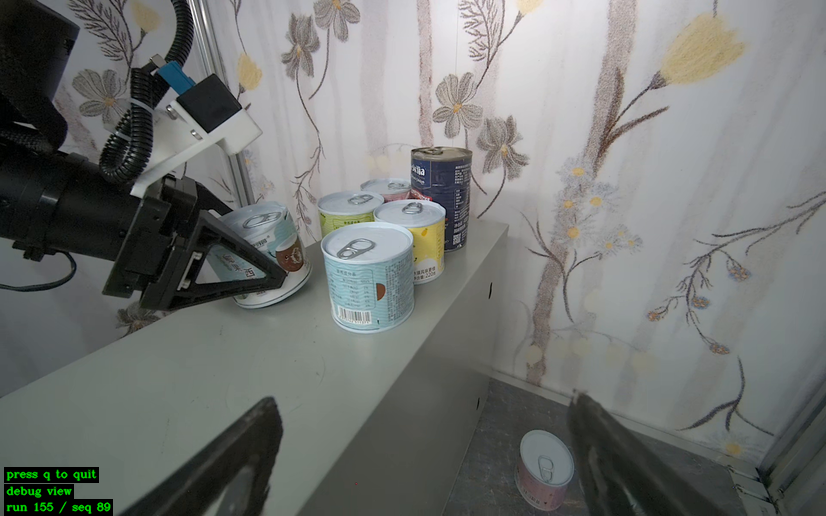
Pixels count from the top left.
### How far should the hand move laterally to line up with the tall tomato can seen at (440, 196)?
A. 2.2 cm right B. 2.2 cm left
A

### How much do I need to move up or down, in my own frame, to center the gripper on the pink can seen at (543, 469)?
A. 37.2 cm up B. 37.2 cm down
B

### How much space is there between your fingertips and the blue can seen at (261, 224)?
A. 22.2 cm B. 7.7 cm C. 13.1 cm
A

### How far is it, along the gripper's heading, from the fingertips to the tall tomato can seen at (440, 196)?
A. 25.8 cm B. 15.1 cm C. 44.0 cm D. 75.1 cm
A

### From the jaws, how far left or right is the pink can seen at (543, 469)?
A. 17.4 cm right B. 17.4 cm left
A

